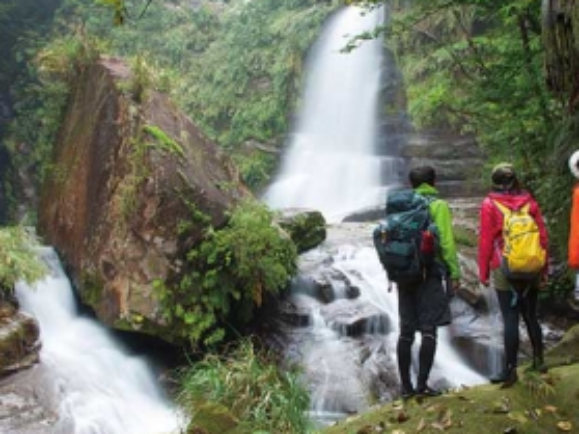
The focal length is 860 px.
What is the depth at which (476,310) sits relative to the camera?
12417mm

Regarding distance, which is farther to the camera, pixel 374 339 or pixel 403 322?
pixel 374 339

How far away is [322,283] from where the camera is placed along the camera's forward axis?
523 inches

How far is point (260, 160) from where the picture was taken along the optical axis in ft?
76.6

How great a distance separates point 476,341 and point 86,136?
6.98 m

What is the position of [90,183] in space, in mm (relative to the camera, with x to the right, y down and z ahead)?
(-3031, -518, 13551)

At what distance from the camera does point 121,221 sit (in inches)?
493

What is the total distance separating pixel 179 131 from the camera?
13.6m

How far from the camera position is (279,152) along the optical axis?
77.9 ft

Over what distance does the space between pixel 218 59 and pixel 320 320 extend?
1611 cm

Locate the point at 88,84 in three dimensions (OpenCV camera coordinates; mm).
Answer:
(-3376, -2254, 14884)

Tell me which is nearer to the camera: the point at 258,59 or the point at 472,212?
the point at 472,212

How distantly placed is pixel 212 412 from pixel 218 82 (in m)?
20.1

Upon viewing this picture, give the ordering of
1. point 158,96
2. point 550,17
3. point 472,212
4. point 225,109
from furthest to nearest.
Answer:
point 225,109 > point 472,212 > point 158,96 > point 550,17

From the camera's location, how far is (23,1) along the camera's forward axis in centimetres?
2766

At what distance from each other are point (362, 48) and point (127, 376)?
14432 mm

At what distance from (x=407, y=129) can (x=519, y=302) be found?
16250 mm

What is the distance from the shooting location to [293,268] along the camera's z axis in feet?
42.6

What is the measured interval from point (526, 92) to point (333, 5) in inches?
606

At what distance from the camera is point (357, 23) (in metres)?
24.1

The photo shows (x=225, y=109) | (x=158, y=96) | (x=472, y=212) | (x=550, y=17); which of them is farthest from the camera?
(x=225, y=109)

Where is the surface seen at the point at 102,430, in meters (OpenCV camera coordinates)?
(-2.19, 2.52, 10.51)

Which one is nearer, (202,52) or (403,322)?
(403,322)
